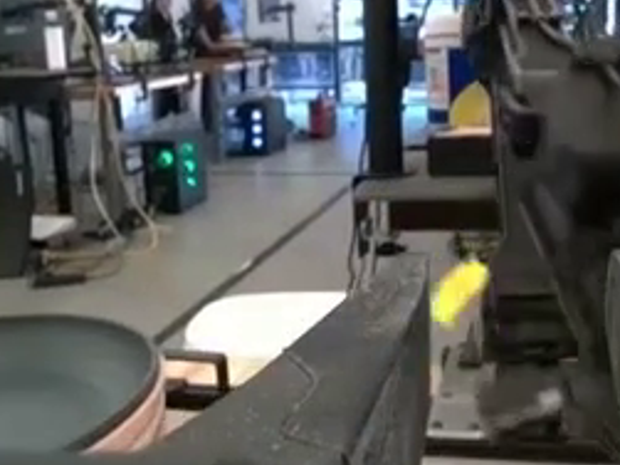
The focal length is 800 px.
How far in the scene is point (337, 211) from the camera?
442.5 centimetres

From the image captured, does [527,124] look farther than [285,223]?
No

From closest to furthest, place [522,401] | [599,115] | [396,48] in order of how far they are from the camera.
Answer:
[599,115] < [522,401] < [396,48]

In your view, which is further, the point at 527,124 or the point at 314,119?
the point at 314,119

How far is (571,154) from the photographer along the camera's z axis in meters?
0.37

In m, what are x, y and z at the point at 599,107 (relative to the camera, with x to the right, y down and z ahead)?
(0.143, -0.061, 0.376)

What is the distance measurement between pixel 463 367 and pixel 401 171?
0.35 meters

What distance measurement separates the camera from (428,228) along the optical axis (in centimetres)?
101.3

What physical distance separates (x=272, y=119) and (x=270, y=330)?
441.8 centimetres

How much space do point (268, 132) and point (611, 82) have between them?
212.45 inches

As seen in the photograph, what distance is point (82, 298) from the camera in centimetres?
345.7

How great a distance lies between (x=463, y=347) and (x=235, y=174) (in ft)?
15.36

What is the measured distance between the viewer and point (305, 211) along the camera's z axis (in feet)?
14.60

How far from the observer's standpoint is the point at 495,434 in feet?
2.11

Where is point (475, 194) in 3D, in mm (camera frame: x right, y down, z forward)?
(204, -46, 962)

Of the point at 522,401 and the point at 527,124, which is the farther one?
the point at 522,401

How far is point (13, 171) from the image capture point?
149.94 inches

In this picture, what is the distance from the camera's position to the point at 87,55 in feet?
13.62

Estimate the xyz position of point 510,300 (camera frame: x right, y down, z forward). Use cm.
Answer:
(15.9, 5.4, 62.4)

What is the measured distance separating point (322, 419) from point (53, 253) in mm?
3862

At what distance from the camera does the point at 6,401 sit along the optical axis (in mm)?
403

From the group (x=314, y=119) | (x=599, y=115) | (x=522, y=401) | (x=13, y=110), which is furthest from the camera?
(x=314, y=119)

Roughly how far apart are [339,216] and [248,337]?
9.818 feet
